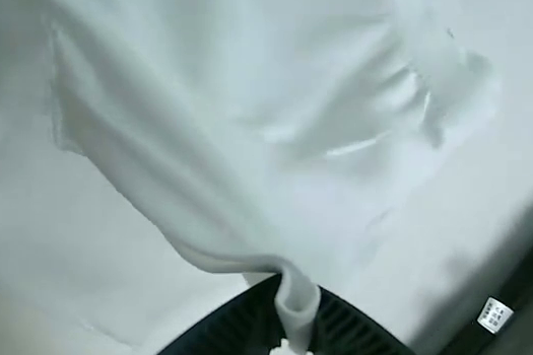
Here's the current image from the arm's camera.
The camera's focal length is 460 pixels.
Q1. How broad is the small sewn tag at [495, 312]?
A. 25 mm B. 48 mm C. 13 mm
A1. C

